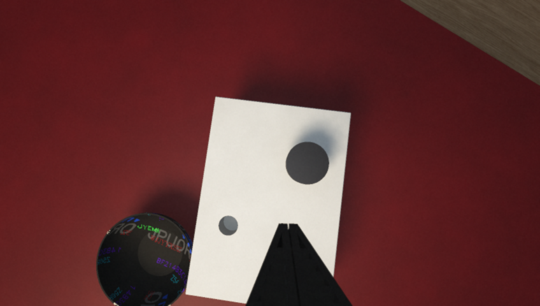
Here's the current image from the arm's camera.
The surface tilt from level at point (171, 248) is 0 degrees.
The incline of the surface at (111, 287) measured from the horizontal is 78 degrees.
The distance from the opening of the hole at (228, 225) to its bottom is 2.1 centimetres.
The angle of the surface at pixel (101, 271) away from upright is 6 degrees.
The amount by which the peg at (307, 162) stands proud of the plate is 2.0 centimetres.
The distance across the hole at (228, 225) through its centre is 1.7 centimetres.
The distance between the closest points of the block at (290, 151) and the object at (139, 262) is 0.4 centimetres.
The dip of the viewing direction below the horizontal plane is 85 degrees.
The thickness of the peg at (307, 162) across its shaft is 3.4 centimetres.
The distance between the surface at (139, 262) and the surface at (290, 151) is 20.9 centimetres.
